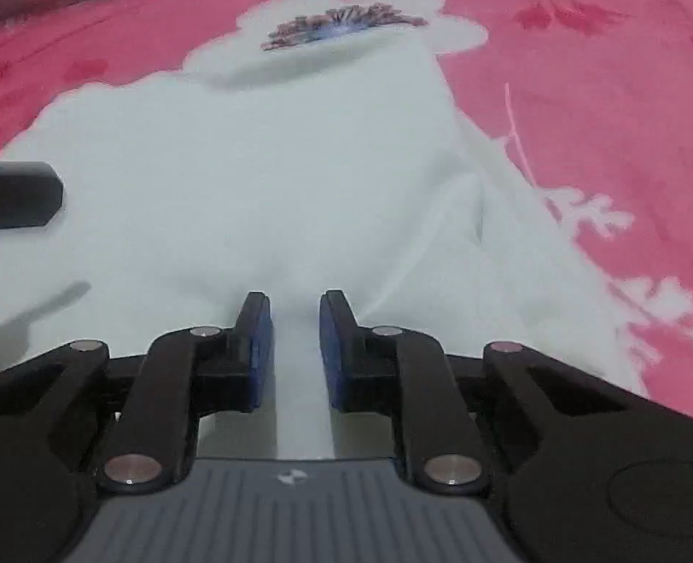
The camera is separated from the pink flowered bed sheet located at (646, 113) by 0.27 meters.
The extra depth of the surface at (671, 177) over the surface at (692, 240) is 0.03 meters.
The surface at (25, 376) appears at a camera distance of 0.08 meters.
